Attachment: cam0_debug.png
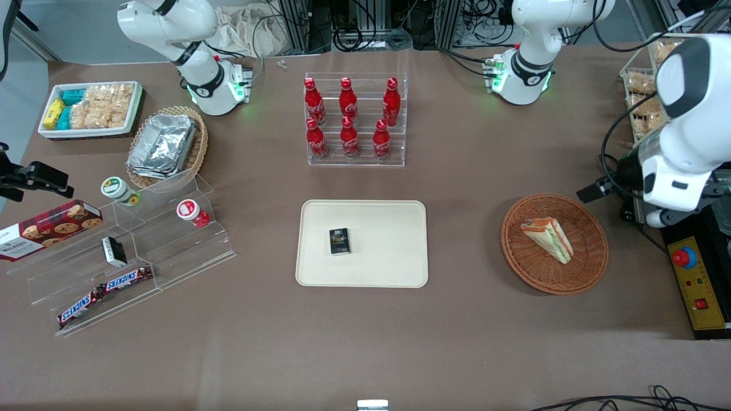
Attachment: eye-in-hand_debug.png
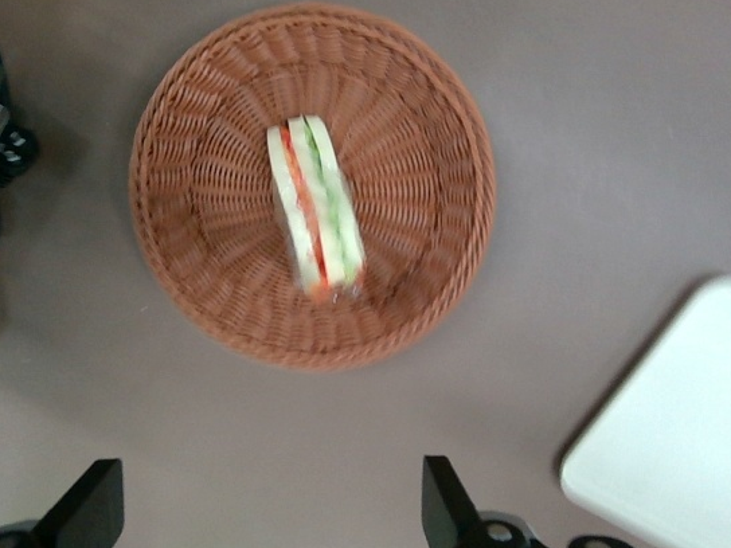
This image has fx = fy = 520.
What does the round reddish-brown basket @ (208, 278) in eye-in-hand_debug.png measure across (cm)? 29 centimetres
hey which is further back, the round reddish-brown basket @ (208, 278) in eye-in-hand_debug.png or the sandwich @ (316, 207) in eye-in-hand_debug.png the round reddish-brown basket
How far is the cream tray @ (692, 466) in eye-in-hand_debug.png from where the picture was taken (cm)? 53 centimetres
